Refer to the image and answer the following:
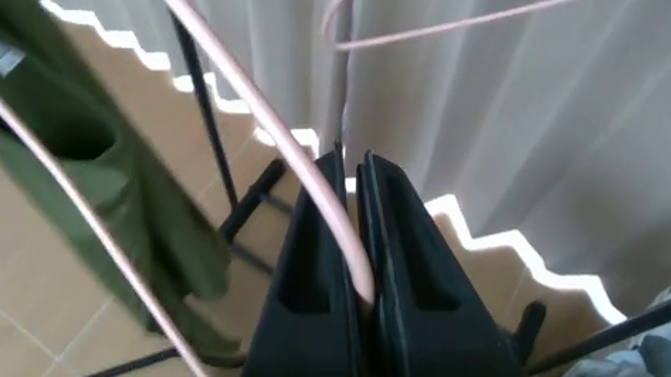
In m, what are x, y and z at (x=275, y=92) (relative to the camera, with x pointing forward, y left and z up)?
(1.067, 0.137, 0.220)

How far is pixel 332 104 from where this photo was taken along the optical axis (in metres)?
1.018

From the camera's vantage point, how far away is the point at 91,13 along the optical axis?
1169 mm

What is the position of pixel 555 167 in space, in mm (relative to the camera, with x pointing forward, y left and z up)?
(874, -410, 38)

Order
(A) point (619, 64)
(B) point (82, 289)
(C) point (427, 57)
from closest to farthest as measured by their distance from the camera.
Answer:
(A) point (619, 64) < (C) point (427, 57) < (B) point (82, 289)

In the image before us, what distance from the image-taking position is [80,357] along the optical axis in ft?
3.286

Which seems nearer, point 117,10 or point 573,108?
point 573,108

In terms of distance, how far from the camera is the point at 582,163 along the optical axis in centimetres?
83.1

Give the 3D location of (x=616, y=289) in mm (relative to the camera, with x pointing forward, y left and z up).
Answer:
(1091, -653, -236)

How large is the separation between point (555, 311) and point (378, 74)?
0.654 meters

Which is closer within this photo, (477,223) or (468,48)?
(468,48)

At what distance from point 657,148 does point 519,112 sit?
8.28 inches

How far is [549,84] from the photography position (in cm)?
73.6

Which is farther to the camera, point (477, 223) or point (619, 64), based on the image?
point (477, 223)

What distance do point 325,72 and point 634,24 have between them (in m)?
0.533

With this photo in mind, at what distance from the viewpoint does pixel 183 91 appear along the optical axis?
1.313 meters

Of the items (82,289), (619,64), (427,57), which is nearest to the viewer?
(619,64)

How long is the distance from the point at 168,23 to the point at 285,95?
33.3cm

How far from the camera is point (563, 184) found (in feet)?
2.953

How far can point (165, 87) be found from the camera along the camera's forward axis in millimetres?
1298

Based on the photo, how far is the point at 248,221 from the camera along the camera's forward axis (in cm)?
114.6

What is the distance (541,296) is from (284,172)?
0.683 meters

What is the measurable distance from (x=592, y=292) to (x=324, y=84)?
2.491ft
